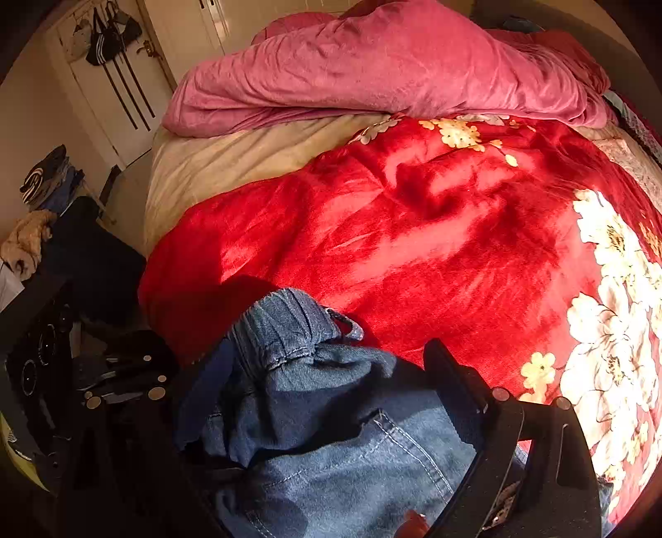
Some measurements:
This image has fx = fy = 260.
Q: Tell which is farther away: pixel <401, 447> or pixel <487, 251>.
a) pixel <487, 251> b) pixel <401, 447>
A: a)
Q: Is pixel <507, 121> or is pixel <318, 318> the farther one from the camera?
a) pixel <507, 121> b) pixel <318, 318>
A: a)
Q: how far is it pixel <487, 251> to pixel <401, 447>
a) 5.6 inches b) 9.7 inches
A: a)
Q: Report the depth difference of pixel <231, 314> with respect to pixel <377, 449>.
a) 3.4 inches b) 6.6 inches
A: a)
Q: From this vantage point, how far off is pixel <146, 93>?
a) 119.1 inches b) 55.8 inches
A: b)
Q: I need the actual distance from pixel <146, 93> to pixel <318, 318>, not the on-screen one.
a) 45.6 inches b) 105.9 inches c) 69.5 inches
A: b)
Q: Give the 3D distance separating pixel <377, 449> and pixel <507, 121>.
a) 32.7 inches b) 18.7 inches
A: b)
